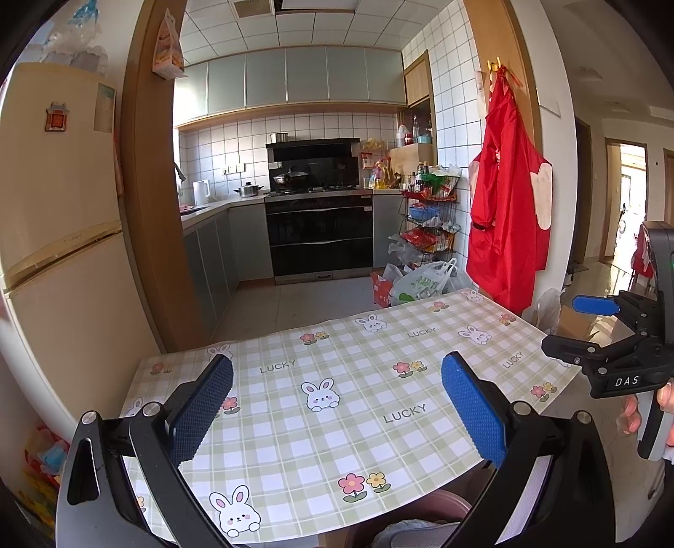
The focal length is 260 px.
Question: What's the distance to pixel 536,271 from the camera position?
Answer: ~953 mm

Question: What's the distance to pixel 307,137 from the camera position?
Answer: ~2378 mm

Question: What's the distance to pixel 294,190 from the camera position?
Answer: ~2206 mm

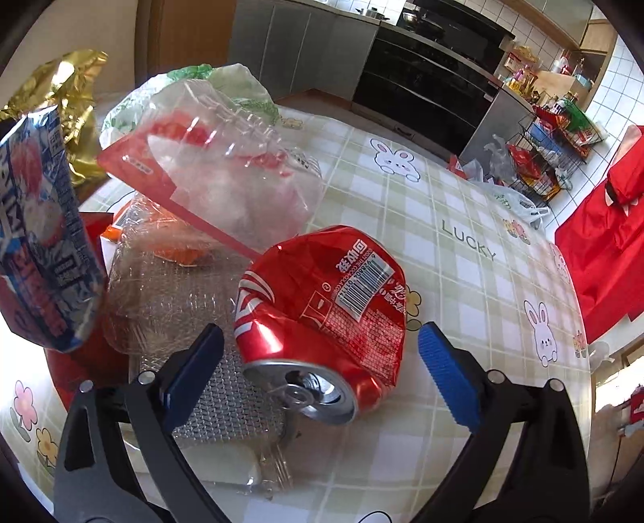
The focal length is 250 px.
Question: What's the distance to pixel 431,405 from the camera position?
Answer: ~144 mm

Question: What's the distance to pixel 413,238 from the camera position?
Answer: ~238 mm

Question: What's the distance to pixel 459,419 from the camera position?
Answer: ~62 mm

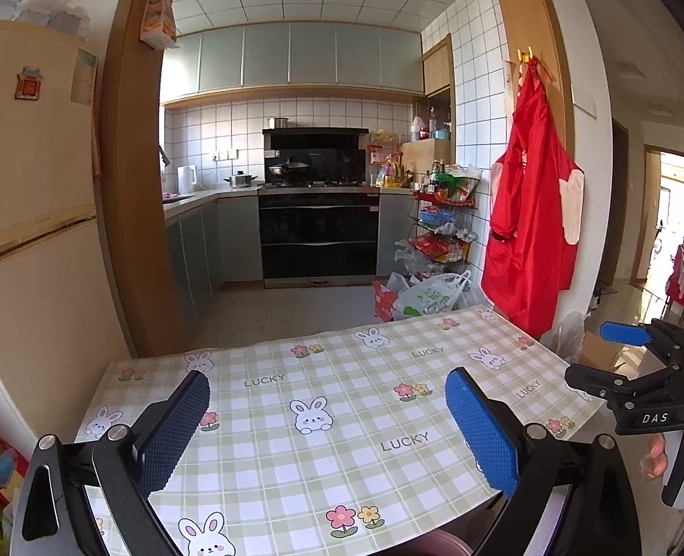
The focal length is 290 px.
Question: What's the distance to pixel 201,269 from the camera position?
Answer: ~1666 mm

Question: What's the distance to pixel 127,74 from the camera position?
Answer: ~534 mm

Question: What's the distance to pixel 350,183 from the camera position?
Answer: ~2324 mm

